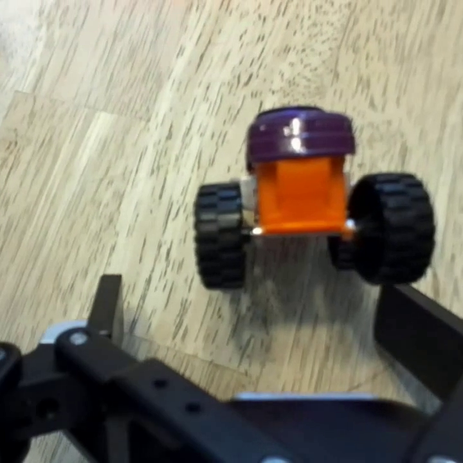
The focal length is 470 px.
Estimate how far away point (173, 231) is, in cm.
17.6
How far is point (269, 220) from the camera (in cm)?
11.3
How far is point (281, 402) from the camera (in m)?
0.095
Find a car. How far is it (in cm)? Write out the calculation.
Location: (295, 198)
Endpoints: (196, 199), (428, 192)
Span in pixels = √((428 - 196)² + (199 - 192)²) = 232 px
Real span ≈ 5.5 cm
Distance = focal length · real span / span in pixels = 470 · 5.5 / 232 = 11.1 cm
